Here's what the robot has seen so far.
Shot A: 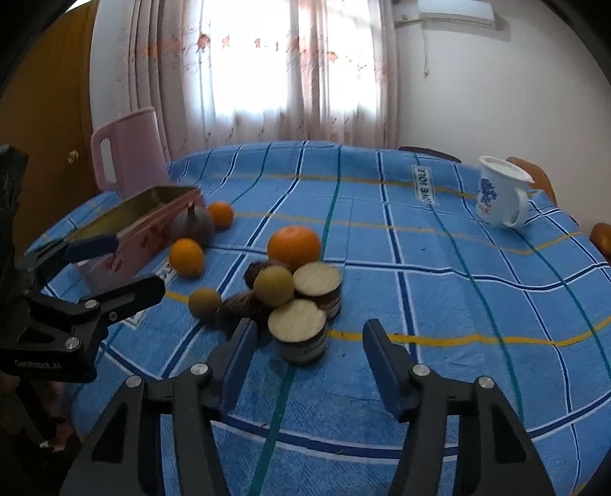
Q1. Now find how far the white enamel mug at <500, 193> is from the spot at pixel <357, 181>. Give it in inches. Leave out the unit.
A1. 9.9

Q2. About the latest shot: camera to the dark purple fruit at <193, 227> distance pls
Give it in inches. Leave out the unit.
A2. 8.8

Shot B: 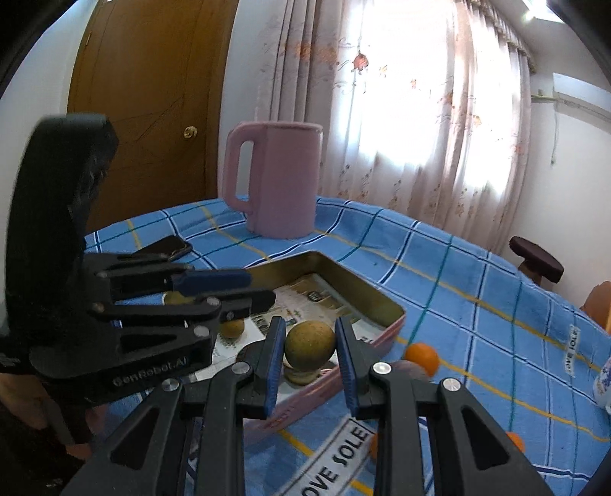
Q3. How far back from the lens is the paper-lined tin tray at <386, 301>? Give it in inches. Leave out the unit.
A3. 9.2

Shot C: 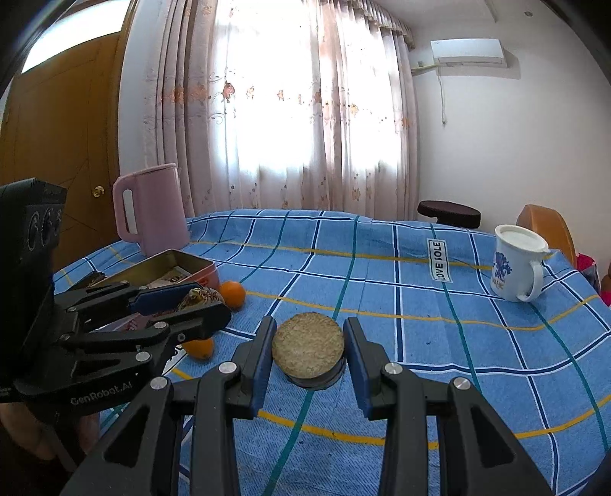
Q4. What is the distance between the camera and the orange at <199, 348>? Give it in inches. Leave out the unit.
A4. 8.0

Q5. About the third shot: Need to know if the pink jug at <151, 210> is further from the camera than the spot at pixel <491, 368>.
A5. Yes

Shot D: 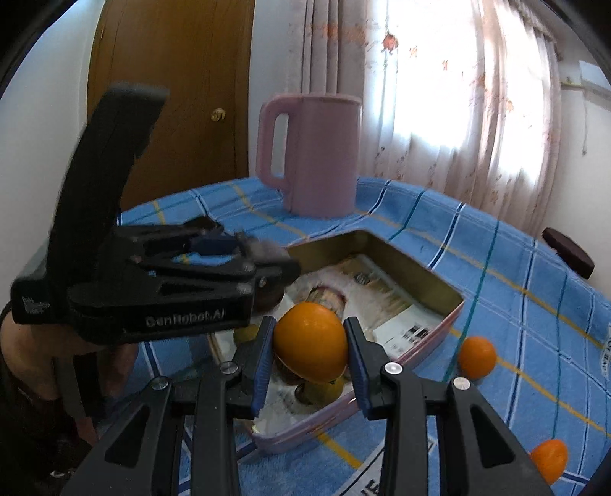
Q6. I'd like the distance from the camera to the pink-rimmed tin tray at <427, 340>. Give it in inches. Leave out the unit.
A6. 5.6

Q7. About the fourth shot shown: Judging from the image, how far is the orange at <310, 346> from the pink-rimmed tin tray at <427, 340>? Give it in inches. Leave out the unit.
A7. 3.8

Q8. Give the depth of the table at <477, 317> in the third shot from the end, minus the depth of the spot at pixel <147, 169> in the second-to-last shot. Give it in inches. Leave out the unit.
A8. -5.6

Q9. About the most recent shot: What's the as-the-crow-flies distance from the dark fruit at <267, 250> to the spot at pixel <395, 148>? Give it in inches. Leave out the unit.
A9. 41.8

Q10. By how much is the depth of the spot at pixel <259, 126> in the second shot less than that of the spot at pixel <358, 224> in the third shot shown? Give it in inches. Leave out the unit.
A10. 3.9

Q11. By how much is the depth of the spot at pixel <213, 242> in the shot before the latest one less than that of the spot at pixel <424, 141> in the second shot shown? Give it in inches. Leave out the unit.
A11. 22.3

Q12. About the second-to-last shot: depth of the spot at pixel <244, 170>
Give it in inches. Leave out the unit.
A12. 46.5

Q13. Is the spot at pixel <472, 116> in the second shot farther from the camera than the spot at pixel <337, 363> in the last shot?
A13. Yes

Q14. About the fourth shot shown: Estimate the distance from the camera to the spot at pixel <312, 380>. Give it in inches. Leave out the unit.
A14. 3.9

